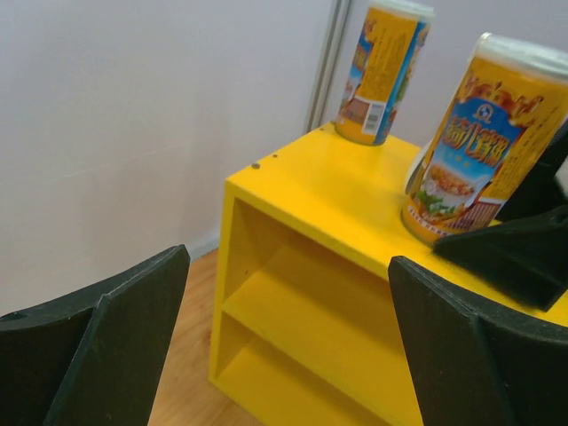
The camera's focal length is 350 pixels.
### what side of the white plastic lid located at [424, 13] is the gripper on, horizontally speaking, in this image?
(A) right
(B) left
(B)

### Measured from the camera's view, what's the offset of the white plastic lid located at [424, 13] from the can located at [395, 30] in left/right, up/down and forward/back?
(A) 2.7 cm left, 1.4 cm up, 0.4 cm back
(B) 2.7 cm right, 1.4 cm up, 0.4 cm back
(B)

